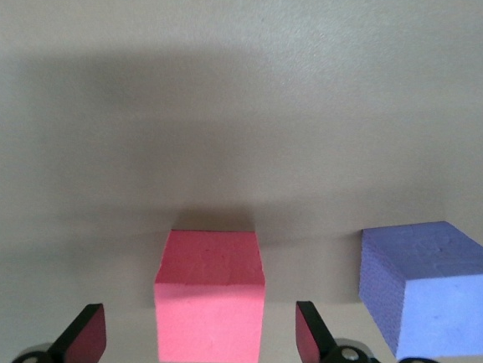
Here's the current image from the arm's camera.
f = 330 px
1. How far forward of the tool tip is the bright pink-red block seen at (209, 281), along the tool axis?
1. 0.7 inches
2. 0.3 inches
1. 0.7 inches
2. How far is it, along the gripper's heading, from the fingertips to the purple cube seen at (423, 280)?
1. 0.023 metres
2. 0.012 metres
2. 0.012 metres
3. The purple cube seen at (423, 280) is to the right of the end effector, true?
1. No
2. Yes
2. Yes
